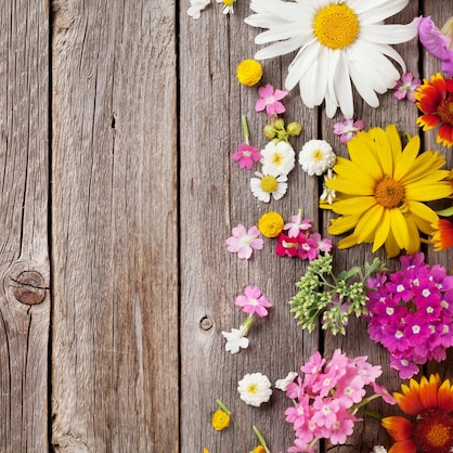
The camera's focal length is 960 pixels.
<question>Tell me the width of the wood knot seen at x=27, y=282 in the real world. Report lengths in mm.</question>
<answer>24</answer>
<question>How wide must the gripper open to fit around the green flower bud cluster seen at x=332, y=295 (mm)?</question>
<answer>41</answer>
